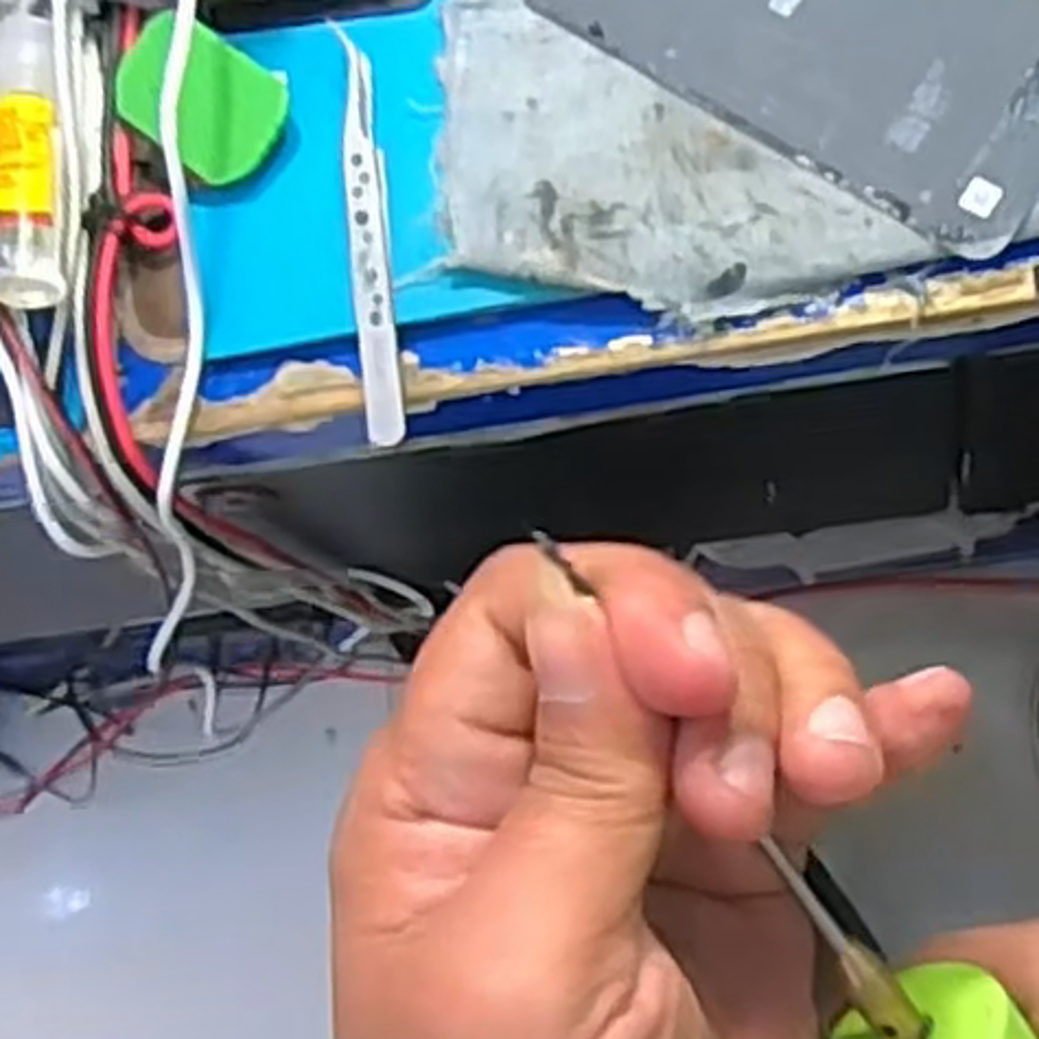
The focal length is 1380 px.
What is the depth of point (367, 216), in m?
0.376
